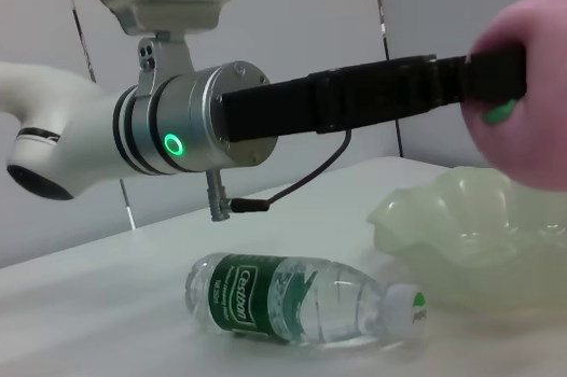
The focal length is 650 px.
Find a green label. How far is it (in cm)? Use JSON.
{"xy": [241, 278], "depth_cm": 47.0}
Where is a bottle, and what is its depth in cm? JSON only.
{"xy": [288, 299], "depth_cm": 44.4}
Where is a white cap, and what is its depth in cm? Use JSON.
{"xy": [405, 310], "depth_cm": 41.0}
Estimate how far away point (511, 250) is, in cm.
51.4
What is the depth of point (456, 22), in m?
0.761
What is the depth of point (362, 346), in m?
0.452
